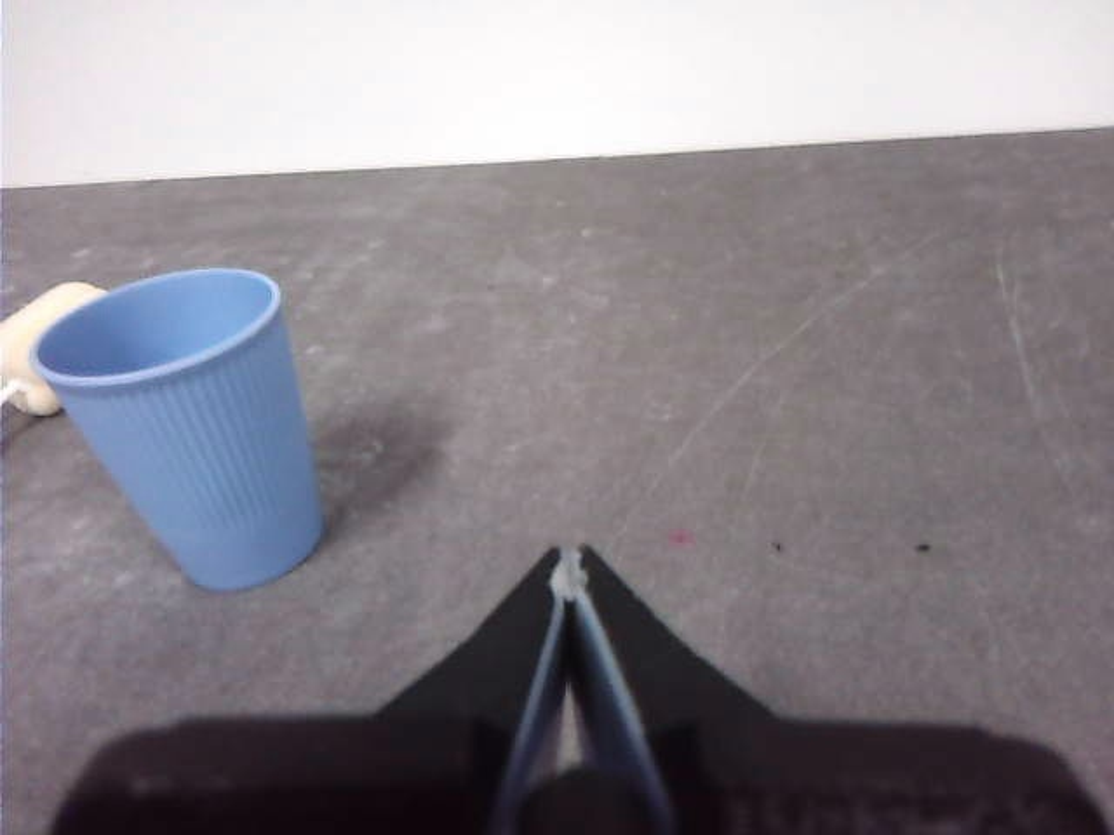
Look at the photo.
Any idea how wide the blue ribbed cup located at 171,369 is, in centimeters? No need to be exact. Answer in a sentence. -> The breadth of the blue ribbed cup located at 171,369 is about 7 cm.
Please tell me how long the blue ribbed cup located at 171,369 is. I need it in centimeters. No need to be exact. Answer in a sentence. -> From one end to the other, the blue ribbed cup located at 171,369 is roughly 12 cm.
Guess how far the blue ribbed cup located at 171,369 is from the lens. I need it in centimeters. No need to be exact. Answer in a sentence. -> The distance from the camera to the blue ribbed cup located at 171,369 is 25 cm.
